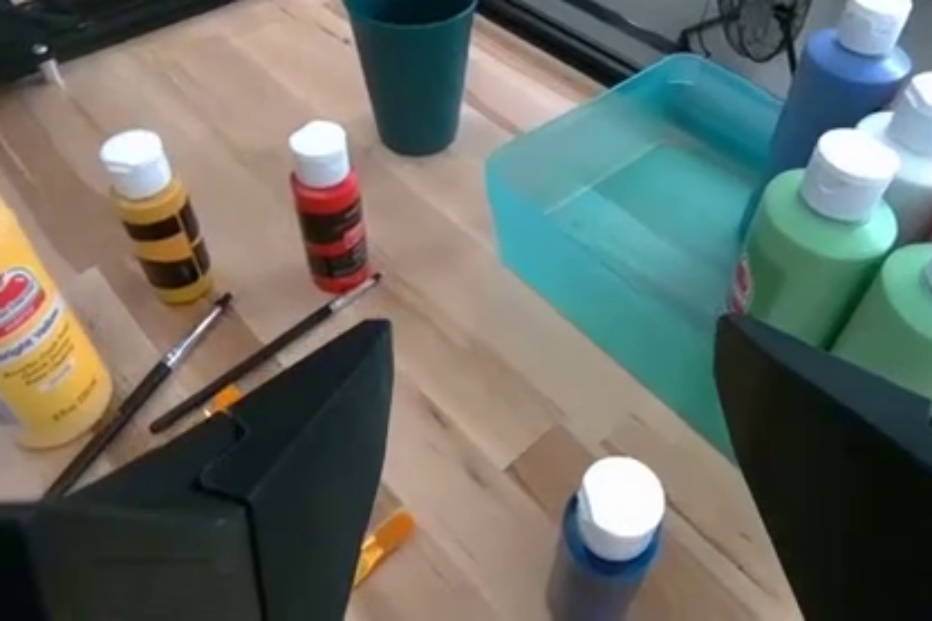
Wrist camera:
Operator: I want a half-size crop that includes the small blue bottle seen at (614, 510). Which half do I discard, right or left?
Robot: Left.
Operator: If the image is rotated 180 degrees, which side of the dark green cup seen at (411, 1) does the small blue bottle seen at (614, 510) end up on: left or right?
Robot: Left.
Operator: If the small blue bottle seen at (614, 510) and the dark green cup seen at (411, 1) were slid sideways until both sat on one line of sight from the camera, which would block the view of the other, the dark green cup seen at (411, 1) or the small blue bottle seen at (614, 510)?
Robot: The small blue bottle.
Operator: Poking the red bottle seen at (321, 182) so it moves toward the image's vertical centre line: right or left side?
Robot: Left.
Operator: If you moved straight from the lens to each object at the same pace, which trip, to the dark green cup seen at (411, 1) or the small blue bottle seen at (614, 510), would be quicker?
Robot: The small blue bottle.
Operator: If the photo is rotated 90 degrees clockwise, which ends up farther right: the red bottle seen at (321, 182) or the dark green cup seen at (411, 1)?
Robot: The dark green cup.
